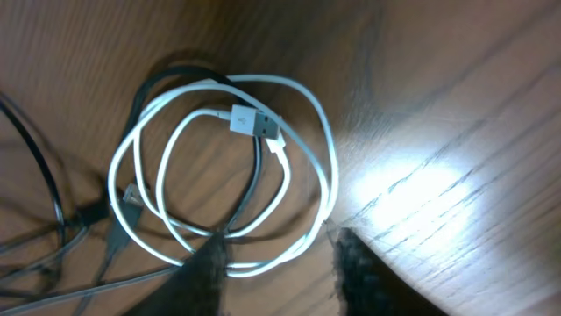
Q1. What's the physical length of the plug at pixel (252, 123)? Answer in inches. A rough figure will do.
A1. Roughly 1 inch.

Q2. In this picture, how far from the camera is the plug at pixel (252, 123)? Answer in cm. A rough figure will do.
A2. Roughly 14 centimetres.

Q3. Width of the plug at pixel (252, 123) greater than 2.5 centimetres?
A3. No.

